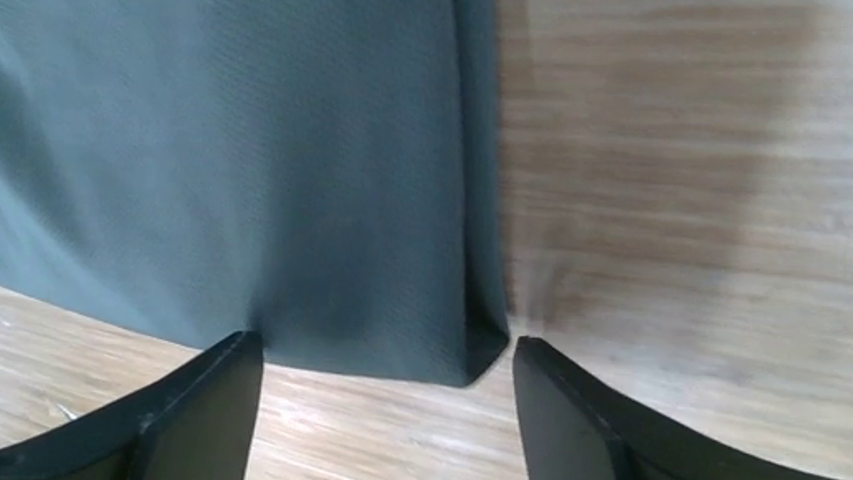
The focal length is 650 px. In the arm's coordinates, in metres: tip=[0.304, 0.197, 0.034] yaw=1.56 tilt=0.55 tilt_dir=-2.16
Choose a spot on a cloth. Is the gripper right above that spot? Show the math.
Cloth: at (182, 106)
Going straight down, the gripper lands at: (400, 325)
Error right in the picture ≈ -0.054 m
Error up in the picture ≈ 0.045 m
Picture right, in the arm's axes = (cos(yaw), sin(yaw)) = (cos(1.56), sin(1.56)) = (0.011, 1.000)
Picture up, in the arm's axes = (-sin(yaw), cos(yaw)) = (-1.000, 0.011)
Move = error right * picture right + error up * picture up = -0.054 * (0.011, 1.000) + 0.045 * (-1.000, 0.011) = (-0.046, -0.054) m
New position = tip + move = (0.304, 0.197) + (-0.046, -0.054) = (0.258, 0.143) m
Length of the move = sqrt((-0.046)^2 + (-0.054)^2) = 0.071 m
Lined up (within 0.02 m)? 0.071 >= 0.02, so no
